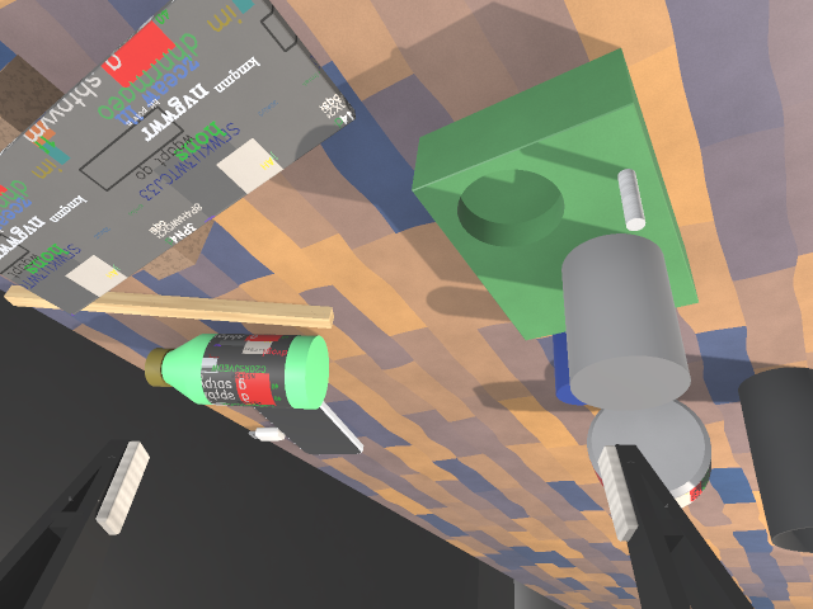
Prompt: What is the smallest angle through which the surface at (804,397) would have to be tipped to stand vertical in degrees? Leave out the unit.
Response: 3

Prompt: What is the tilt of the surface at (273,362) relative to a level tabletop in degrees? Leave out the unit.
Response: 74

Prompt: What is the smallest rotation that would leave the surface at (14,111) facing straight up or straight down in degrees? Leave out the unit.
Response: 90

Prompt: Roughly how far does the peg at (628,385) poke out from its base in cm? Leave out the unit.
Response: 6.5

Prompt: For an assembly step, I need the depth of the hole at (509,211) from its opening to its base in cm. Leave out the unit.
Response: 1.5

